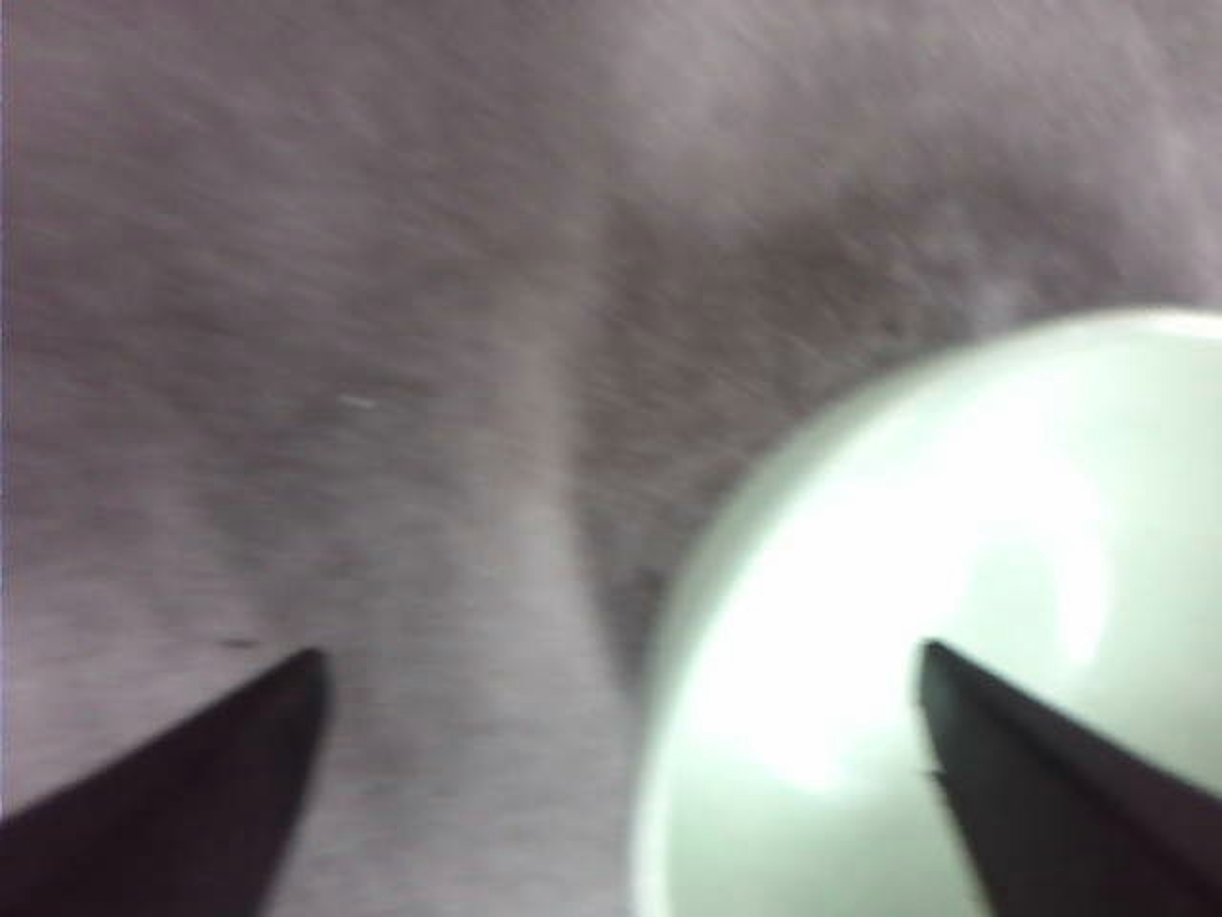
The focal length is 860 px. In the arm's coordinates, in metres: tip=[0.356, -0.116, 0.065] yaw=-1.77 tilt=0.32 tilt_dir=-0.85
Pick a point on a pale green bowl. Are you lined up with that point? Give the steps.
Pale green bowl: at (1012, 501)
Where the gripper would land: (588, 593)
Gap right in the picture ≈ 0.083 m
Gap up in the picture ≈ 0.015 m
Picture right, in the arm's axes = (cos(yaw), sin(yaw)) = (cos(-1.77), sin(-1.77)) = (-0.198, -0.980)
Picture up, in the arm's axes = (-sin(yaw), cos(yaw)) = (0.980, -0.198)
Move = gap right · picture right + gap up · picture up = 0.083 · (-0.198, -0.980) + 0.015 · (0.980, -0.198) = (-0.002, -0.084) m
New position = tip + move = (0.356, -0.116) + (-0.002, -0.084) = (0.354, -0.200) m
Distance to move = √((-0.002)² + (-0.084)²) = 0.084 m
Lined up (within 0.02 m)? 0.084 ≥ 0.02, so no
